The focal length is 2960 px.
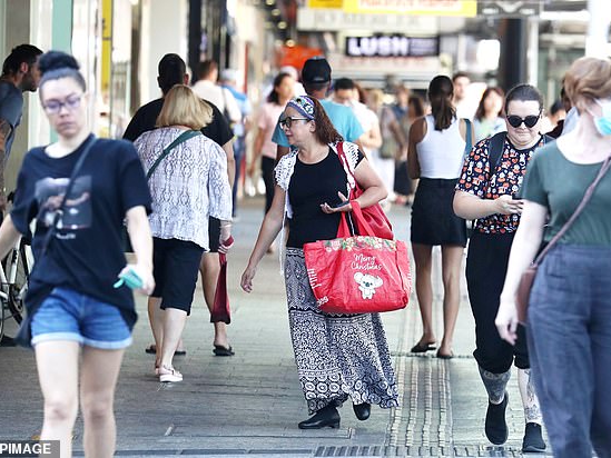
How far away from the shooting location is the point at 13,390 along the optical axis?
1705cm

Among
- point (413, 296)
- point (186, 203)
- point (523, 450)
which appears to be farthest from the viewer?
point (413, 296)

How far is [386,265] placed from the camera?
15.1 metres

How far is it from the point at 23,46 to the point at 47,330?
9431mm

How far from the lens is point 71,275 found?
10.7 m

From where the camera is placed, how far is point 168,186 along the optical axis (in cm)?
1752

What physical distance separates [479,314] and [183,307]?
145 inches

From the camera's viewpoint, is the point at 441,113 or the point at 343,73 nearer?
the point at 441,113

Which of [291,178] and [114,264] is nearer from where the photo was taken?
[114,264]

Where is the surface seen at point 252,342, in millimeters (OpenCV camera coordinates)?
(-385, 823, 21329)

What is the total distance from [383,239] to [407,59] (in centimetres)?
5789

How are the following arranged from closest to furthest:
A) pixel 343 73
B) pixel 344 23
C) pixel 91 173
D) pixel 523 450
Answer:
1. pixel 91 173
2. pixel 523 450
3. pixel 344 23
4. pixel 343 73

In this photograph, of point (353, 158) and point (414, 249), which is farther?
point (414, 249)

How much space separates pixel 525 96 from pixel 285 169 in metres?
1.84

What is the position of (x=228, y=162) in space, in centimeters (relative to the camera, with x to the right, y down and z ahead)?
(-52, -45, 2011)

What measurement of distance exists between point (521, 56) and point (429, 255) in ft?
67.0

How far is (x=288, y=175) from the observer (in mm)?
15438

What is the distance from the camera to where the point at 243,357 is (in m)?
20.0

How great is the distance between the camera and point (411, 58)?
73119 millimetres

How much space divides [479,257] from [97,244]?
403 cm

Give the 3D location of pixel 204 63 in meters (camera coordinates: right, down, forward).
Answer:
(-1.05, -1.72, 30.78)

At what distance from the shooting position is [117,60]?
3174 cm

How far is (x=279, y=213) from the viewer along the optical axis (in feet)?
51.5
